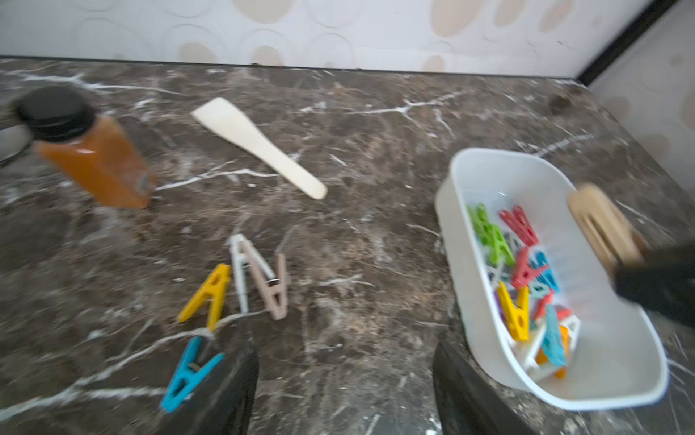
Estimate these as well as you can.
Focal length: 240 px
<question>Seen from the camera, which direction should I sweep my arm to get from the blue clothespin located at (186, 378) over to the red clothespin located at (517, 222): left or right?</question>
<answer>right</answer>
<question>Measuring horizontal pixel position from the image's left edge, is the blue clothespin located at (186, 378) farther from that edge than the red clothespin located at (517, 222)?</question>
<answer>no</answer>
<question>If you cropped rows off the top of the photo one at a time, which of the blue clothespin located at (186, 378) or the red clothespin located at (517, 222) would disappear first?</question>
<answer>the red clothespin</answer>
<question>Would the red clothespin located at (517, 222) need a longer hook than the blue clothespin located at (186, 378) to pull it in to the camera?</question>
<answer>yes</answer>
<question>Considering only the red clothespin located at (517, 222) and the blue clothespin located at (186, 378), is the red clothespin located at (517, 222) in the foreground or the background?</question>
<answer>the background</answer>
